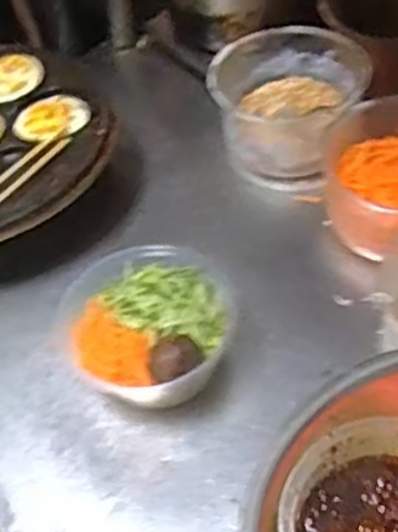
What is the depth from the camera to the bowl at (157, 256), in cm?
71.3
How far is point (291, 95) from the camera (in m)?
0.834
